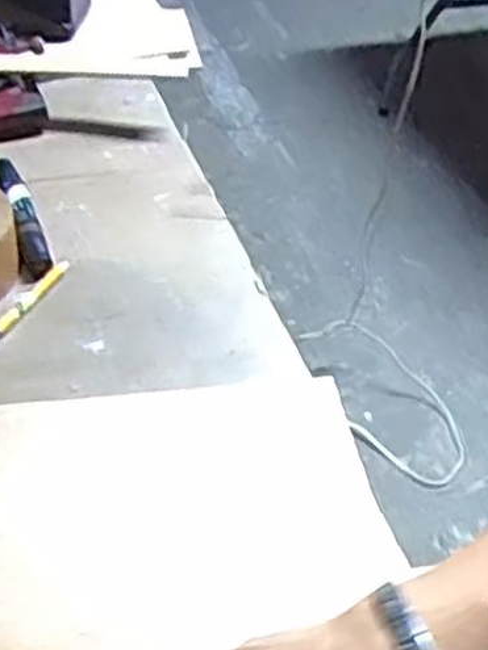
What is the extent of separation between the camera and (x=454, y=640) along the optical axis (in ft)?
0.992

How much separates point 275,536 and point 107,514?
0.100 metres

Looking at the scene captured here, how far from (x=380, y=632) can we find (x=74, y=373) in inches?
14.09

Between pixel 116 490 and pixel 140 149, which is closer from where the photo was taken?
pixel 116 490

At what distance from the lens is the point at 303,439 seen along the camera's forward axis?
1.935ft

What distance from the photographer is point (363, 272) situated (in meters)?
1.906

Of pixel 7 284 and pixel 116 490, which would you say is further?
pixel 7 284

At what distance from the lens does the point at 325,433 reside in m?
0.592

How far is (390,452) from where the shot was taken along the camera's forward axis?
161.6 centimetres

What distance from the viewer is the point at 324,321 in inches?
69.50

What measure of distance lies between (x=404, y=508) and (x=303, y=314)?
459 mm

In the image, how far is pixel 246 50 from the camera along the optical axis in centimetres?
275.8

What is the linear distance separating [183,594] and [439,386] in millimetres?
1277

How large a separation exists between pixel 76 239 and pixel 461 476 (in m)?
1.037

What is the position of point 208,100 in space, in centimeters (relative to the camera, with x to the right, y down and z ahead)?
(-9.3, -58.5, 246.9)

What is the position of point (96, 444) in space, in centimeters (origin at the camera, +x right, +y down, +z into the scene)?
(-9.1, 7.4, 55.9)

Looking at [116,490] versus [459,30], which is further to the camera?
[459,30]

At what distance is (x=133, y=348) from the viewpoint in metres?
0.639

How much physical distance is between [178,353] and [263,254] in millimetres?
1337

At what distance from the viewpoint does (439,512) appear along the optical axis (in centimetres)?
152.5

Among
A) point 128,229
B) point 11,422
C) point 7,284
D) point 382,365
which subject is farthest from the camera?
point 382,365

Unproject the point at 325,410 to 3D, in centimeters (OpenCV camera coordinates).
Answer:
(5.4, 5.6, 60.0)

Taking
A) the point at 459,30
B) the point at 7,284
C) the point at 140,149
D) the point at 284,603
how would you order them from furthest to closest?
the point at 459,30 > the point at 140,149 > the point at 7,284 > the point at 284,603
